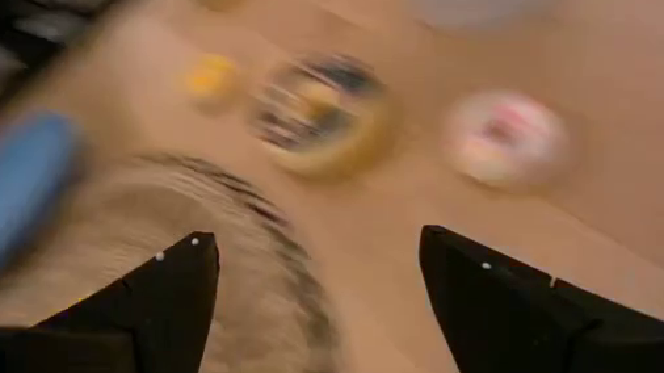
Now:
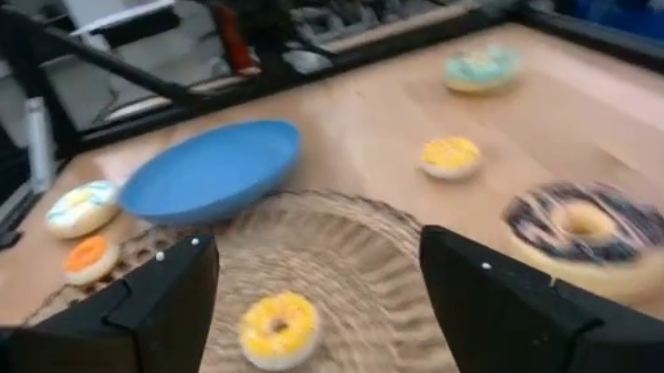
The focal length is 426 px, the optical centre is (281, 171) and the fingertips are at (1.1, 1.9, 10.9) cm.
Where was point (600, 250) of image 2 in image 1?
[327, 126]
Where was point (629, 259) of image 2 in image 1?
[348, 125]
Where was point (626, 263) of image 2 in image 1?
[347, 129]
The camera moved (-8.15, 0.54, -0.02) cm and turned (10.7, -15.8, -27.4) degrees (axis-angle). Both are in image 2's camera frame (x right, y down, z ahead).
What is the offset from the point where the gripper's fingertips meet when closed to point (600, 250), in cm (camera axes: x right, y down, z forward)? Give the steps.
Match in image 1: (327, 126)
Lens distortion: small
Corrected for the turn = (327, 126) rotated by (-10.7, 15.8, 27.4) degrees = (446, 261)
Parallax in x = 446 - 600 = -154 px
Pixels from centre = 446 - 281 = 165 px
Depth = (focal length * move right - pixels from centre * move ahead) / parallax = (426 * (-8.15) - 165 * (-0.02)) / (-154) = (-3471.9 - (-3.3)) / (-154) = -3468.6 / (-154) = 22.5 cm
Right of the camera ~ 17.1 cm
Down from the camera ~ 4.2 cm
Offset = (right, down, depth) - fingertips = (17.1, 4.2, 22.5) - (1.1, 1.9, 10.9) = (16.0, 2.3, 11.6) cm
Is that point where the fingertips would close? no
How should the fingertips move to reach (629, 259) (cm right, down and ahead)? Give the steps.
Match in image 1: (348, 125)
Lens distortion: small
Corrected for the turn = (348, 125) rotated by (-10.7, 15.8, 27.4) degrees = (469, 271)
Parallax in x = 469 - 629 = -160 px
Pixels from centre = 469 - 281 = 188 px
Depth = (focal length * move right - pixels from centre * move ahead) / parallax = (426 * (-8.15) - 188 * (-0.02)) / (-160) = (-3471.9 - (-3.76)) / (-160) = -3468.14 / (-160) = 21.7 cm
Right of the camera ~ 18.0 cm
Down from the camera ~ 4.5 cm
Offset = (right, down, depth) - fingertips = (18.0, 4.5, 21.7) - (1.1, 1.9, 10.9) = (16.9, 2.6, 10.8) cm
Is that point where the fingertips would close? no
